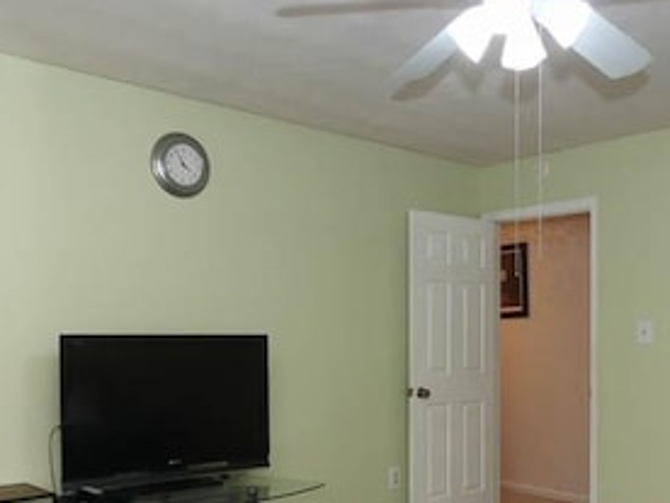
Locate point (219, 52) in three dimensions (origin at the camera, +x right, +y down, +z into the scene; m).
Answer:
(-0.46, -0.79, 3.35)

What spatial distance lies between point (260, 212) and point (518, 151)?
1662 millimetres

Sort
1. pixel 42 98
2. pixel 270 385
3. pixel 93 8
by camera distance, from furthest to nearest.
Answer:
1. pixel 270 385
2. pixel 42 98
3. pixel 93 8

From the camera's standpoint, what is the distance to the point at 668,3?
2.84m

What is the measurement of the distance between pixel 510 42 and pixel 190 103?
2.16 metres

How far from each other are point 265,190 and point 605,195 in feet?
6.43

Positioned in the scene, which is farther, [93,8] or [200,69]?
[200,69]

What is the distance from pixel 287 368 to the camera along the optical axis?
4.24 metres

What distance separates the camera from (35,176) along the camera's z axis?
11.4 ft

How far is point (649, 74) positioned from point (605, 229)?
1.26 metres

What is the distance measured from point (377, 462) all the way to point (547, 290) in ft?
7.07

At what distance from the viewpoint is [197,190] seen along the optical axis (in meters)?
3.97

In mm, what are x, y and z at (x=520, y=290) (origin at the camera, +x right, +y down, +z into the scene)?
(1429, 311, 6112)

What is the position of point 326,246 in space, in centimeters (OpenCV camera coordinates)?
(-4, -1, 448)

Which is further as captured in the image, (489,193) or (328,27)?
(489,193)

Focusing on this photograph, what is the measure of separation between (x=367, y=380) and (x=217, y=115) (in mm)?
1690

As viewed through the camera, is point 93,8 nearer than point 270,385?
Yes

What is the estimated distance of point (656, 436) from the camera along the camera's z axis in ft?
14.0

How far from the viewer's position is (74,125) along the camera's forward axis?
11.8 feet

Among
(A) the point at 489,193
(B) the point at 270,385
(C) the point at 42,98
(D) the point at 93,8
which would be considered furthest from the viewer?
(A) the point at 489,193

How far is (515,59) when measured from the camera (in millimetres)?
2211

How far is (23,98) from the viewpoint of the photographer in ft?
11.3

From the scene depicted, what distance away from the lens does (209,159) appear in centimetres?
403
